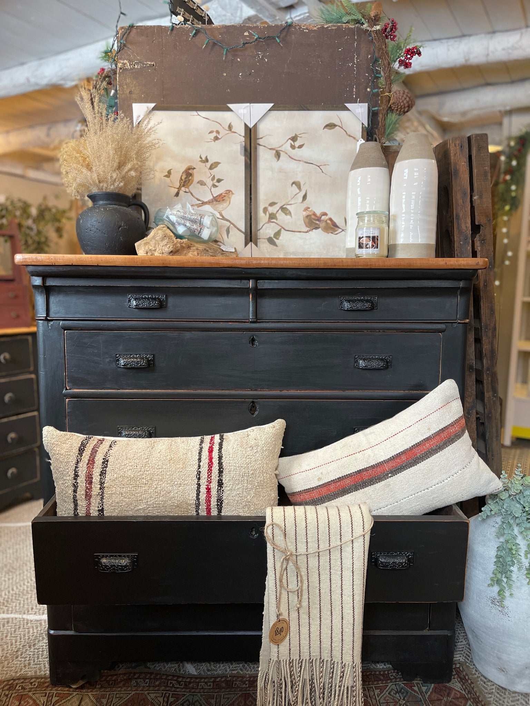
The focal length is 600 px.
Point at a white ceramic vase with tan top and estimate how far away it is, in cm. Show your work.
Pixel: (413, 200)
Endpoints: (410, 257), (418, 133)
Apparent size = √((418 − 410)² + (257 − 133)²) = 124 px
Physical size ≈ 29.7 cm
Depth = focal length × physical size / apparent size = 600 × 29.7 / 124 = 143.7 cm
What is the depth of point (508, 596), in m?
1.235
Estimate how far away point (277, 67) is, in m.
1.596
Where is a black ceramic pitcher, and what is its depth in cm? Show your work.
Pixel: (111, 224)
Endpoints: (77, 238), (148, 210)
Apparent size = √((148 − 77)² + (238 − 210)²) = 76 px
Physical size ≈ 17.9 cm
Depth = focal length × physical size / apparent size = 600 × 17.9 / 76 = 141.3 cm
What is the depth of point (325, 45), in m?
1.589
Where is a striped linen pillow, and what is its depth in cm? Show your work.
Pixel: (165, 472)
Endpoints: (53, 474), (275, 468)
Apparent size = √((275 − 53)² + (474 − 468)²) = 222 px
Physical size ≈ 45.2 cm
Depth = focal length × physical size / apparent size = 600 × 45.2 / 222 = 122.2 cm
